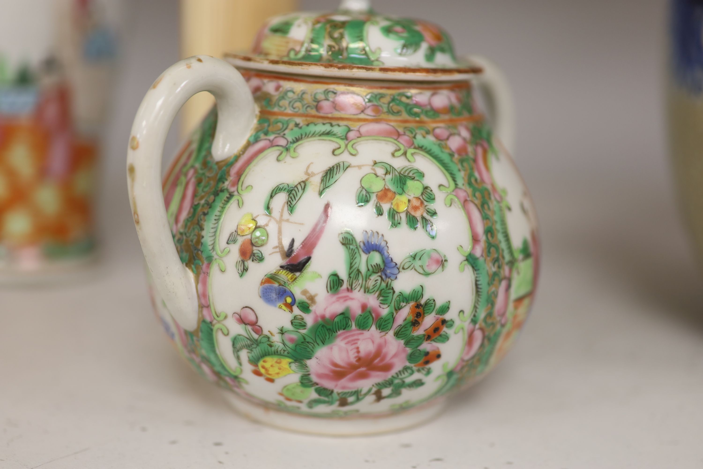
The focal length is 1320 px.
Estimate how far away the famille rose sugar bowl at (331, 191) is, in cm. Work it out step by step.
Endpoints: (344, 0), (342, 433)
Actual span ≈ 11.4 cm
Span in the image = √((344 - 342)² + (433 - 0)²) = 433 px
Distance = focal length × actual span / span in the image = 1320 × 11.4 / 433 = 34.8 cm
